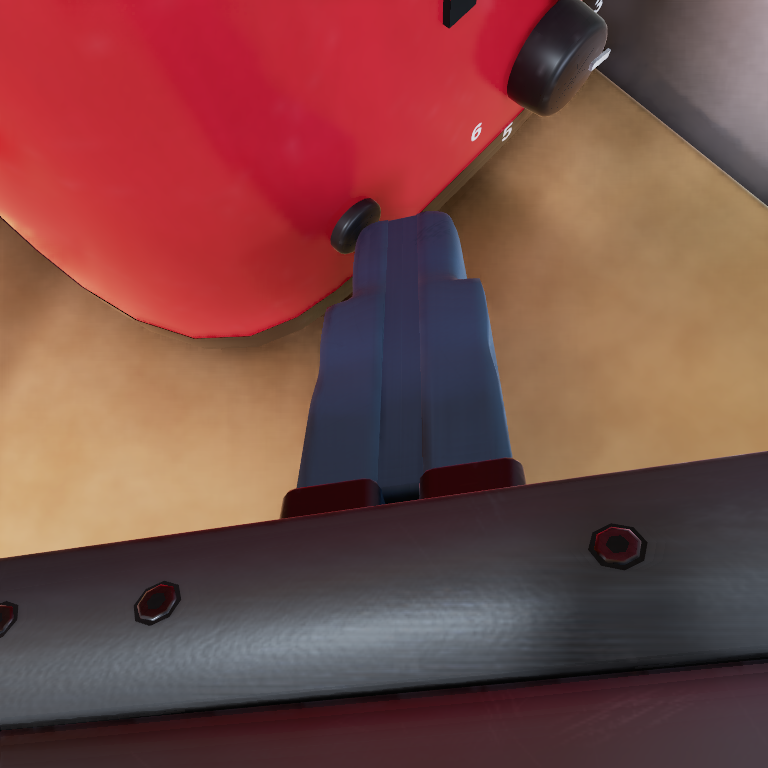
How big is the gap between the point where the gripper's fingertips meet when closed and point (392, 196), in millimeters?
17

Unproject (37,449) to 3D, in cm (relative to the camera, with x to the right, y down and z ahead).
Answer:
(-8.6, 1.6, 17.2)

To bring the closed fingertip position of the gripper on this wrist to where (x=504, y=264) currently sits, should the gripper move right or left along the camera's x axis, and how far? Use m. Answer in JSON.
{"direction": "right", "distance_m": 0.024}

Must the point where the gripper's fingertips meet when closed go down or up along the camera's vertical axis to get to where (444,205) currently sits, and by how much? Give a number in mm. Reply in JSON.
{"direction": "up", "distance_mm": 24}

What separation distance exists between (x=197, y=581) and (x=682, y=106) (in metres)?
0.192

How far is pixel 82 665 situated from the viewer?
0.064 meters

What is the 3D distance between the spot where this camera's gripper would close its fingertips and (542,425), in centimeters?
4.9

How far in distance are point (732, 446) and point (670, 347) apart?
0.090ft

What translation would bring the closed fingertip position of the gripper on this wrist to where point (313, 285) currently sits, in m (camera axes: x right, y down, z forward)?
(-0.023, 0.002, 0.002)

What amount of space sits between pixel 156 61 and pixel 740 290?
0.150 meters

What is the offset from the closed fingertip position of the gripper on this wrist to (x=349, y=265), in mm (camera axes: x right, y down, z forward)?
(-15, -3, 7)

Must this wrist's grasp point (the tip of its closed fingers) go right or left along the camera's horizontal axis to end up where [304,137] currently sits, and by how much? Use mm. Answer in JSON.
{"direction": "left", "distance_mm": 20}

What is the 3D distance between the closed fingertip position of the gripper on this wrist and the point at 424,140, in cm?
2.7

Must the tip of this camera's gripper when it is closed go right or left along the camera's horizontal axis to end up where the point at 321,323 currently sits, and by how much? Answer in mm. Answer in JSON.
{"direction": "left", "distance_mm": 23}

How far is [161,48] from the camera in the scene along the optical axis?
84mm

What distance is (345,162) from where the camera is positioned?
12.6 cm

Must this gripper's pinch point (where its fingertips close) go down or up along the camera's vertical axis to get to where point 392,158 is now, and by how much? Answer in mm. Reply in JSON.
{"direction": "up", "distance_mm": 21}

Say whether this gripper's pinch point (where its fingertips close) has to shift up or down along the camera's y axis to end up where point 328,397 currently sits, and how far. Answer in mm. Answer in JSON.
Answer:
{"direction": "down", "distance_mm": 26}

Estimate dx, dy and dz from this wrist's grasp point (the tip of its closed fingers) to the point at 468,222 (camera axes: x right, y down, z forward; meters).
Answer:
(0.015, -0.019, 0.033)

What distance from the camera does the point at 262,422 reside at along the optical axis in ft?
0.562
